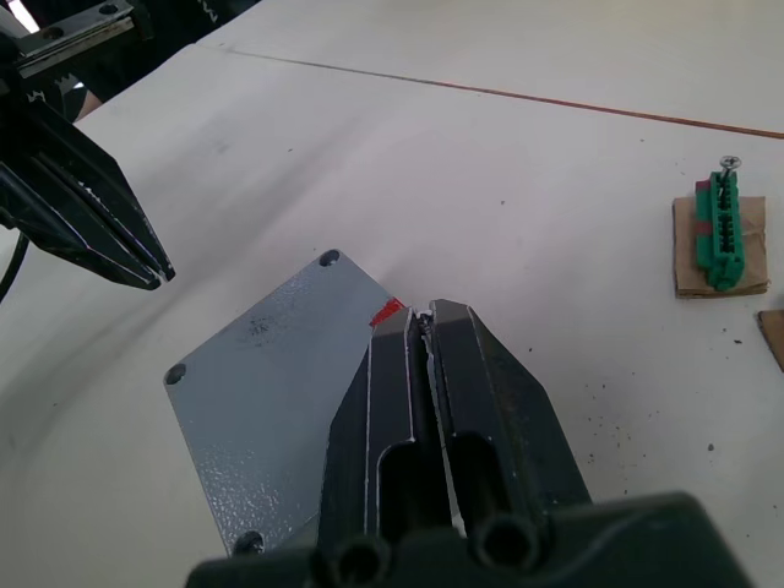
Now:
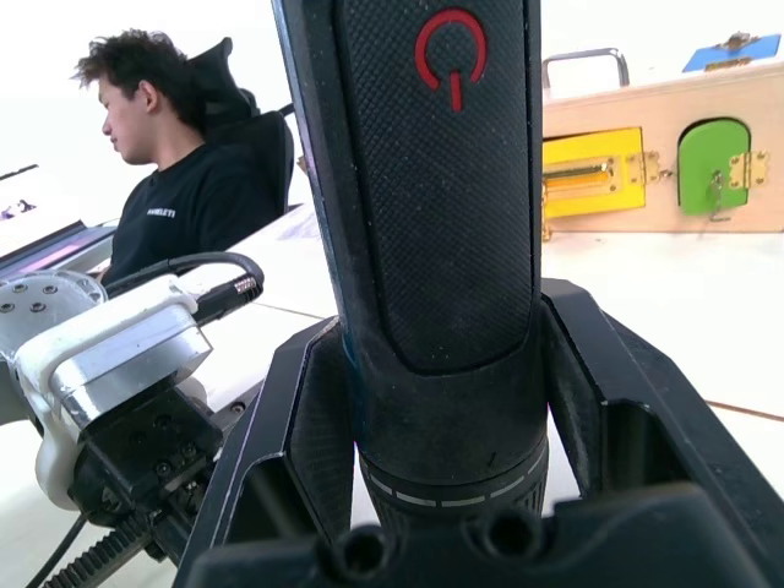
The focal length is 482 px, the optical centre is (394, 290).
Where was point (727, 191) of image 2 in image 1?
out of view
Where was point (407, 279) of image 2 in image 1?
moved
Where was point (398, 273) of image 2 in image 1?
moved
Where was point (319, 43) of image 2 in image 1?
moved
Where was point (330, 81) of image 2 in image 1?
moved
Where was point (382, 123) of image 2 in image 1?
moved
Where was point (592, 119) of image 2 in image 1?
out of view
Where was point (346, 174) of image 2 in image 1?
moved
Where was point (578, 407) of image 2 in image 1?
on the gripper
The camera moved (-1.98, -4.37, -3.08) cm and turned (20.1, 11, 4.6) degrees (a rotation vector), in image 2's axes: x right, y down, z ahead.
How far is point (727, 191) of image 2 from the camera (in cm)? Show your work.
In image 1: out of view, so can't triangulate
Depth by eye ~ 33.9 cm
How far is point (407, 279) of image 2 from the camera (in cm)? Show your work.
In image 1: it moved, so can't triangulate
Depth by eye ~ 6.7 cm
